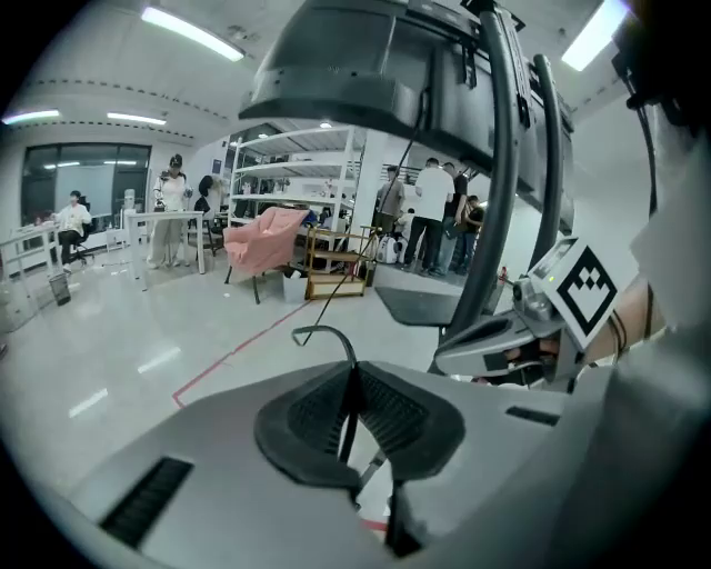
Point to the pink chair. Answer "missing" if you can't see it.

(267,238)

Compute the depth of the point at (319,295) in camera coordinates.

1.70 metres

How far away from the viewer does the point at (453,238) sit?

2.22 metres

